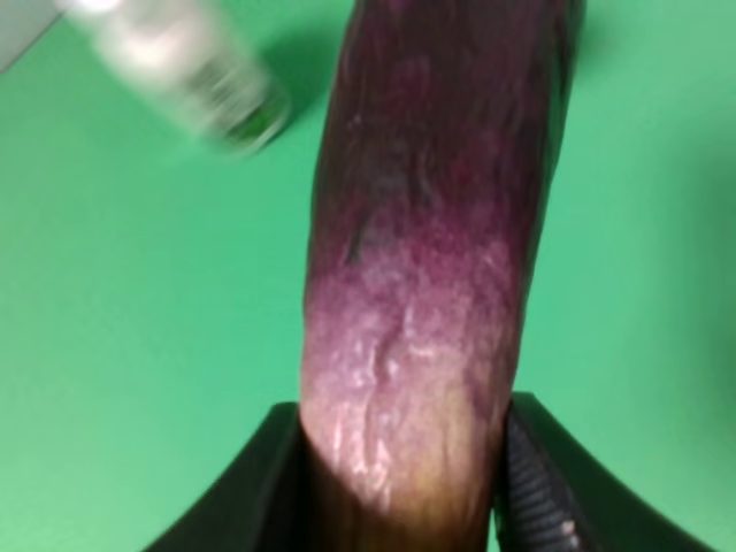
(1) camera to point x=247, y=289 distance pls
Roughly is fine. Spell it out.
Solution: thirty-seven centimetres
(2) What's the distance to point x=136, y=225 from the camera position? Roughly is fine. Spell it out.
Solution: thirty-nine centimetres
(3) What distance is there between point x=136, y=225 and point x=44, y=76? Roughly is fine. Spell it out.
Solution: thirteen centimetres
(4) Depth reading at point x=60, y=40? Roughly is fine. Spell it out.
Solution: forty-five centimetres
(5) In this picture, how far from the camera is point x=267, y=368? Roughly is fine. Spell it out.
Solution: thirty-five centimetres
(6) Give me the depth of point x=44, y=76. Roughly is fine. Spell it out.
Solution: forty-five centimetres
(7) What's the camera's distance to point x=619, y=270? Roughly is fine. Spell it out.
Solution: thirty-five centimetres
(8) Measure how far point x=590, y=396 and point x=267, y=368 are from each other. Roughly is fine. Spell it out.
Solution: sixteen centimetres
